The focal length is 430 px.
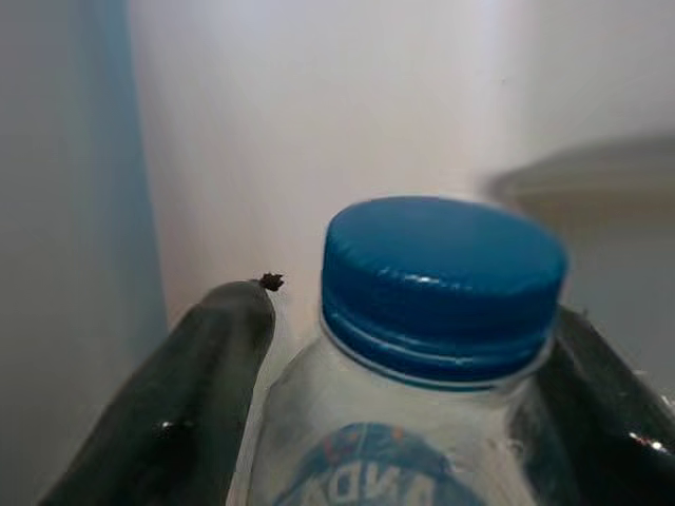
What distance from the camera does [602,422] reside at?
0.061 meters

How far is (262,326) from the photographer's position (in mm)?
75

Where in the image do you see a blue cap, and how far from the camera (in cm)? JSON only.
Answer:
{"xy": [441, 285], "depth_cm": 5.8}

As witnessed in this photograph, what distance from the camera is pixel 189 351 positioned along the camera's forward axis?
0.065 meters

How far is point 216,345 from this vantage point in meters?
0.068

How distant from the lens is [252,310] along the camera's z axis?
7.5cm

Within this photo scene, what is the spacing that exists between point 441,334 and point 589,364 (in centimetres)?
2.6

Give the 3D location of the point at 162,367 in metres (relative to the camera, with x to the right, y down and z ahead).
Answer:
(-0.026, 0.016, 0.062)

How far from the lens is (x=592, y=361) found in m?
0.067

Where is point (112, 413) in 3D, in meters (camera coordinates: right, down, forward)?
(-0.032, 0.023, 0.060)

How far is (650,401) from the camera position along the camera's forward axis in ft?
0.204

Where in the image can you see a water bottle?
(422, 422)

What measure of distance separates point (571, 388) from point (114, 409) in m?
0.068

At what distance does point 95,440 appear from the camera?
64 millimetres
